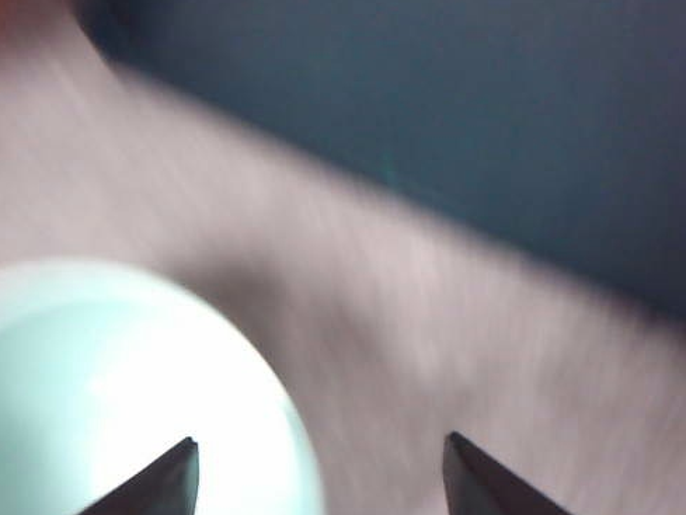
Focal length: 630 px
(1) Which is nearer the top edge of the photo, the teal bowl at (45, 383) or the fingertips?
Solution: the teal bowl at (45, 383)
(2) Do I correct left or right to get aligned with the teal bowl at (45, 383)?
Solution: left
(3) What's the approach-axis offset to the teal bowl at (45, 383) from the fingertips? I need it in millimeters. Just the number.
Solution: 68
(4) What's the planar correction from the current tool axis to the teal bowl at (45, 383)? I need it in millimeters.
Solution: left by 84; down by 21
